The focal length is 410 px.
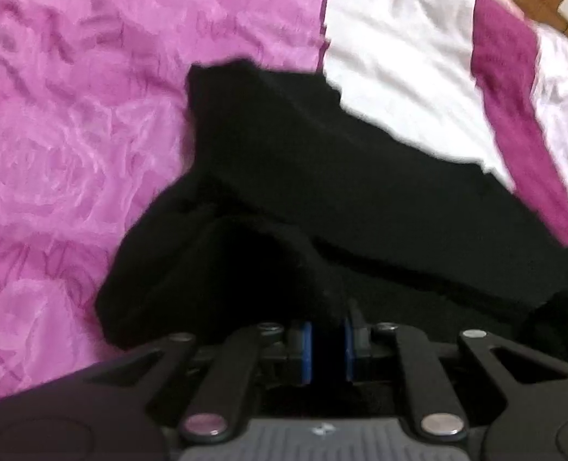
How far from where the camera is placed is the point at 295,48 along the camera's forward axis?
0.45 meters

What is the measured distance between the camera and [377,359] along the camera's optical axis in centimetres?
9.5

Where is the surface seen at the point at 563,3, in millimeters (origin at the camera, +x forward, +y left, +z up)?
(1989, -1926, 1588)

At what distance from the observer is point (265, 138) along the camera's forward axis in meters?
0.27

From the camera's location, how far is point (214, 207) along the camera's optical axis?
0.777 feet

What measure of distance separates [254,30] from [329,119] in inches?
6.47

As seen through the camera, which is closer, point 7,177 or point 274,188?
point 7,177

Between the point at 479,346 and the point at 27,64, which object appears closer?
the point at 479,346

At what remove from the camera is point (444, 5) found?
25.84 inches

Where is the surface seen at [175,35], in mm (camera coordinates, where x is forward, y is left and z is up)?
(343, 106, 182)

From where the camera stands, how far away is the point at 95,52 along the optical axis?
11.45 inches

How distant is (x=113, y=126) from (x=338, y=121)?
0.21 meters

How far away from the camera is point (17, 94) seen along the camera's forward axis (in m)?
0.23

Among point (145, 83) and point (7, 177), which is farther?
point (145, 83)

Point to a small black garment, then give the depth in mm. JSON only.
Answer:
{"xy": [351, 201], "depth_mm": 282}

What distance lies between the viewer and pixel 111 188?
0.23 metres

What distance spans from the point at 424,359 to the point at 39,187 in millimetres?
217

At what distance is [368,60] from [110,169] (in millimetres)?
391
